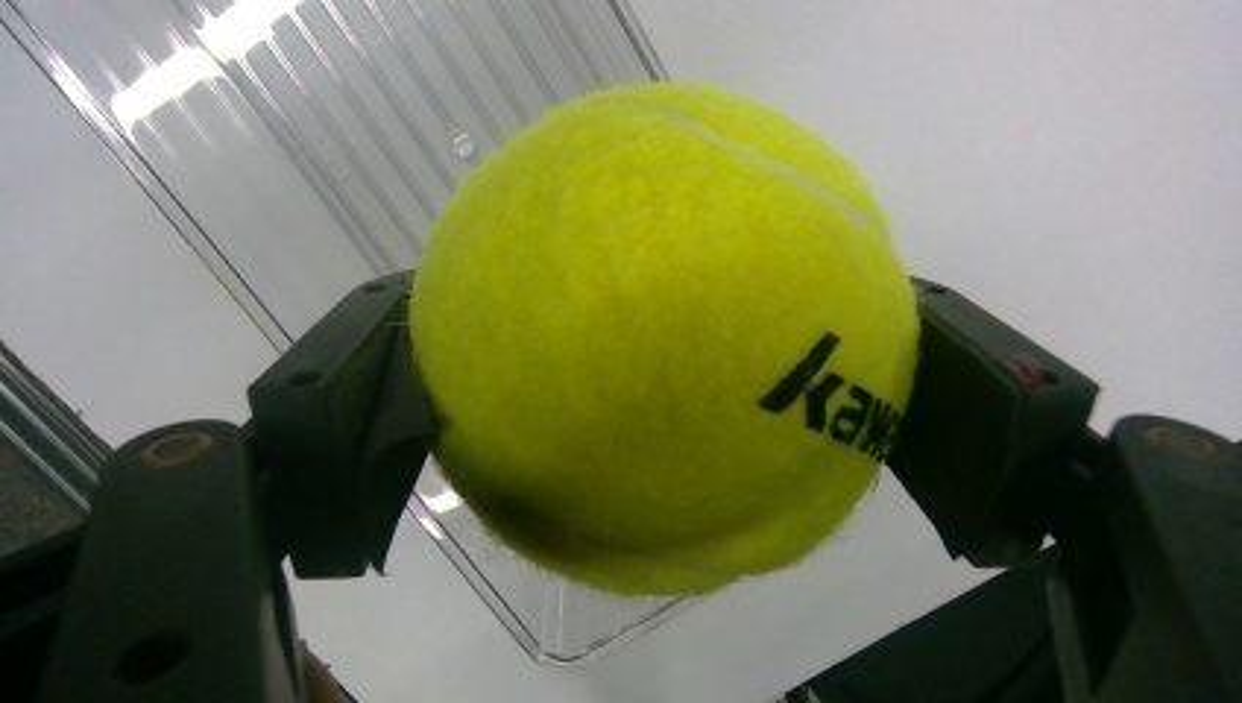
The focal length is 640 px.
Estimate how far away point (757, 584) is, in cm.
25.0
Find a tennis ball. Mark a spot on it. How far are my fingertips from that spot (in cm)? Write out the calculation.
Where the fingertips would meet: at (649, 324), depth ≈ 10.8 cm
Tennis ball: at (666, 314), depth ≈ 5.4 cm
Forward = object depth − fingertip depth = 5.4 − 10.8 = -5.4 cm
Right of the fingertips ≈ -0.1 cm
Down from the fingertips ≈ 0.2 cm
Straight-line distance = √(forward² + right² + down²) = √((-5.4)² + (-0.1)² + 0.2²) = 5.4 cm
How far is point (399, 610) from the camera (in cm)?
23.8
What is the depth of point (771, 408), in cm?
5.6
